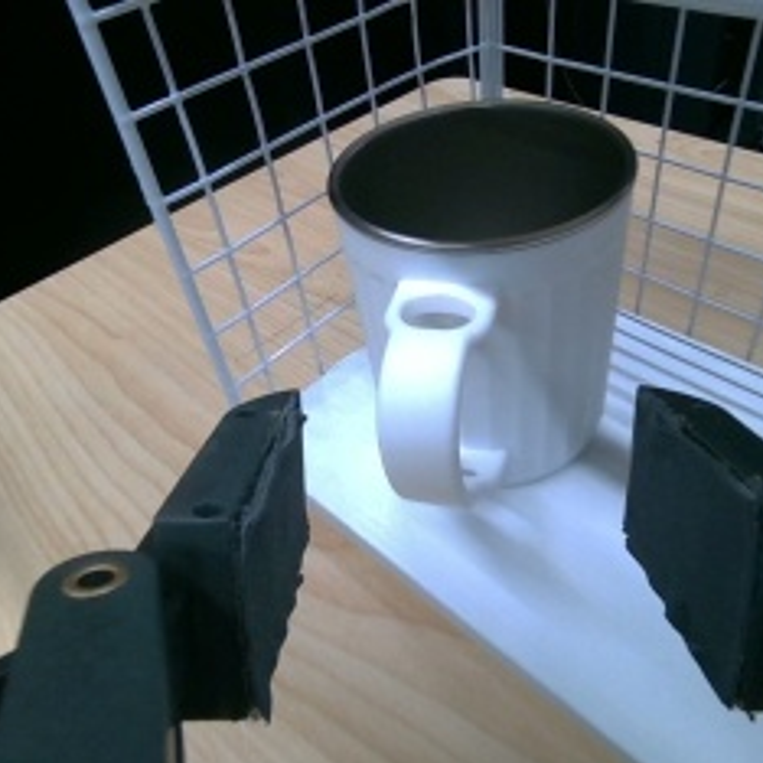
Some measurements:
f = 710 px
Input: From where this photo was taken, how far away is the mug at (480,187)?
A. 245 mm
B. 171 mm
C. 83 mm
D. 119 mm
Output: A
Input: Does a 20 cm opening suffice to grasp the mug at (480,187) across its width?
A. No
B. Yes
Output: B
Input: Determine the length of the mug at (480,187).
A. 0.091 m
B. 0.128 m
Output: B
